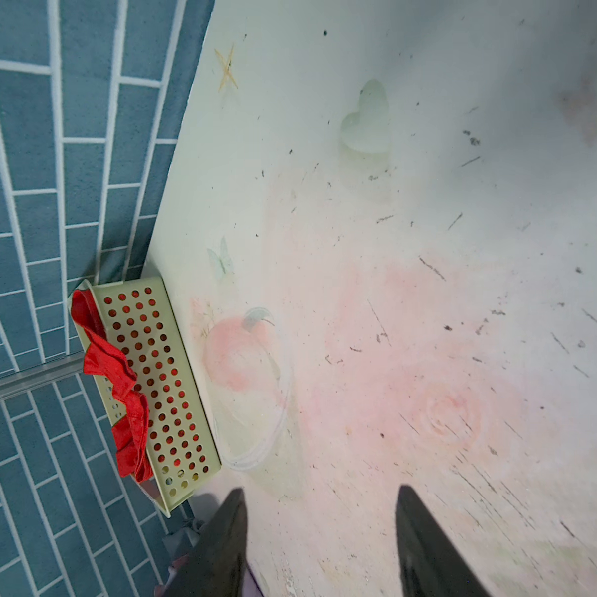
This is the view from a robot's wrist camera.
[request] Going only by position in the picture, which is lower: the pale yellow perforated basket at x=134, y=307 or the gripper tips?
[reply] the gripper tips
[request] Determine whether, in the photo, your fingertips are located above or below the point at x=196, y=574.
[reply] above
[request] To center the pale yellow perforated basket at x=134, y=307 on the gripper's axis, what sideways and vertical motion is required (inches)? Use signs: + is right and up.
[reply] -8.6, -3.7
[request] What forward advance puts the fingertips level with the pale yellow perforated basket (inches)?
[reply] 12.3
